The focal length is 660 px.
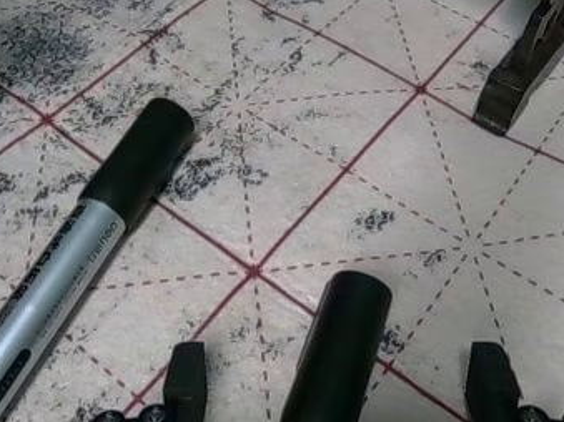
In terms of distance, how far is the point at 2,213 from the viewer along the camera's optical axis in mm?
219

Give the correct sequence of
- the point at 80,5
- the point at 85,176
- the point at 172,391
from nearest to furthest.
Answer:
the point at 172,391 → the point at 85,176 → the point at 80,5

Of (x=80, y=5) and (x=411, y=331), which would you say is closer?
(x=411, y=331)

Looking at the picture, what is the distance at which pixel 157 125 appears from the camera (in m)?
0.221

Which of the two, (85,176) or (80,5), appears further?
(80,5)

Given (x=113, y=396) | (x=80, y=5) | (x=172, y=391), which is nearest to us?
(x=172, y=391)

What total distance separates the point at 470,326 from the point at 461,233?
32 mm

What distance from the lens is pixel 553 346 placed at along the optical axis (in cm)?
19.1

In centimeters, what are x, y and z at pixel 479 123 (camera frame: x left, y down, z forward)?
(-7.4, -3.3, 23.9)

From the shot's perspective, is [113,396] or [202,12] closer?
[113,396]

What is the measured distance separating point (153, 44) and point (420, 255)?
0.138 metres

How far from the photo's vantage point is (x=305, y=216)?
0.217m

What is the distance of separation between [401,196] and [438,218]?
14 millimetres

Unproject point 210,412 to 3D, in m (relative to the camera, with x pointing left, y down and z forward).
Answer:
(0.019, 0.054, 0.183)

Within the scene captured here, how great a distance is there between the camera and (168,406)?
0.484ft

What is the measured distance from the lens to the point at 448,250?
0.209 metres

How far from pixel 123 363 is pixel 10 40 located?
15.0 cm

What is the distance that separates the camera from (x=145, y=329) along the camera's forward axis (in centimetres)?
19.6

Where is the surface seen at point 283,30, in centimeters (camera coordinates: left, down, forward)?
(-0.1, -7.5, 26.8)

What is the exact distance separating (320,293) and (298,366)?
2.9cm

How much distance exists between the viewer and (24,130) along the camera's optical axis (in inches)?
9.39

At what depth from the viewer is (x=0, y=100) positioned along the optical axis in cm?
24.7

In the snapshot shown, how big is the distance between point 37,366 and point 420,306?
112 mm
